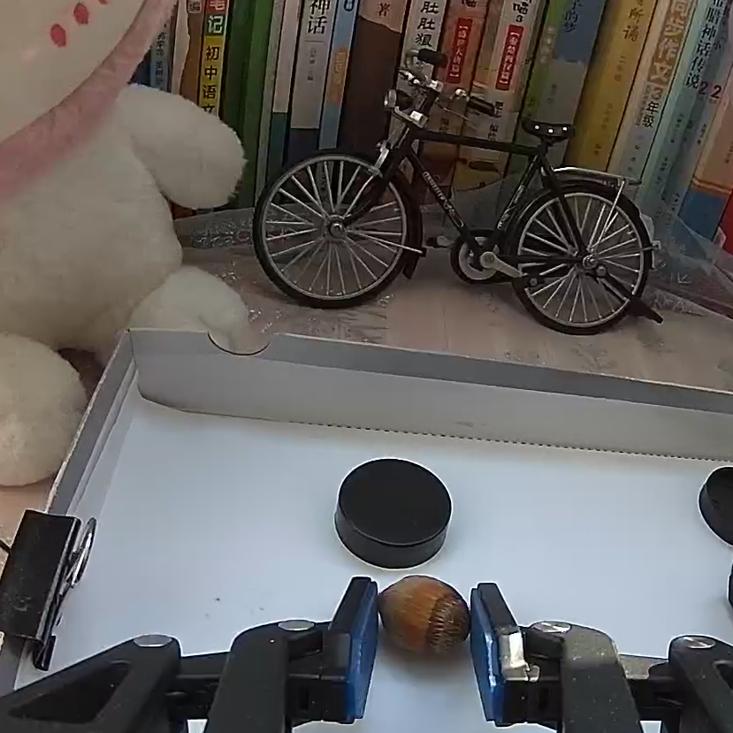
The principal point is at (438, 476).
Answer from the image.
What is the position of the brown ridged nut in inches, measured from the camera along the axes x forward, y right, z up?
(6.3, 0.0, -1.7)

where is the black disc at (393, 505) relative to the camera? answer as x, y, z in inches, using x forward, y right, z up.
(7.4, -0.4, -0.8)

